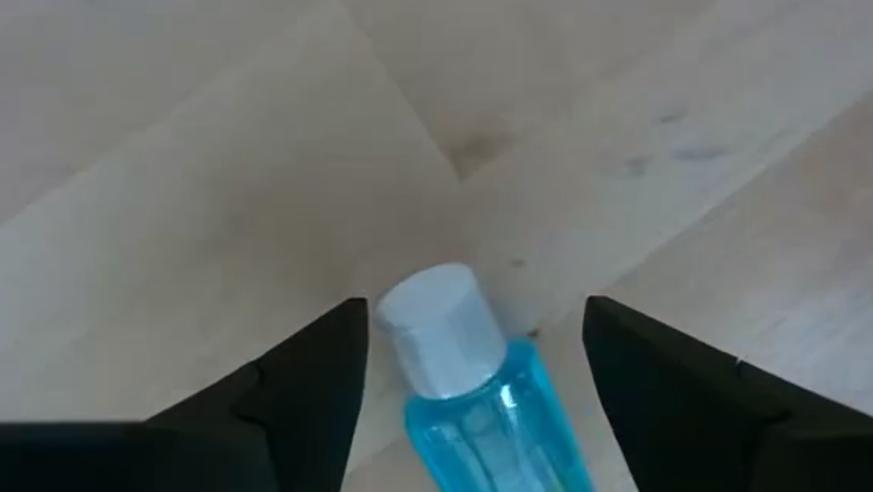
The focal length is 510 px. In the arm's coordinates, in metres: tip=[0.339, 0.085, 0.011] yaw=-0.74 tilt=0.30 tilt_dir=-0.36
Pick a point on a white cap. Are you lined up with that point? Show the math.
White cap: pixel (438, 321)
Where the gripper would land: (473, 313)
Offset right in the picture ≈ -0.011 m
Offset up in the picture ≈ 0.005 m
Picture right, in the arm's axes = (cos(yaw), sin(yaw)) = (cos(-0.74), sin(-0.74)) = (0.738, -0.674)
Picture up, in the arm's axes = (-sin(yaw), cos(yaw)) = (0.674, 0.738)
Move = offset right × picture right + offset up × picture up = -0.011 × (0.738, -0.674) + 0.005 × (0.674, 0.738) = (-0.005, 0.011) m
Goal = tip + move = (0.339, 0.085) + (-0.005, 0.011) = (0.334, 0.096) m
Length of the move = √((-0.005)² + 0.011²) = 0.012 m
Lined up (within 0.02 m)? 0.012 < 0.02, so yes
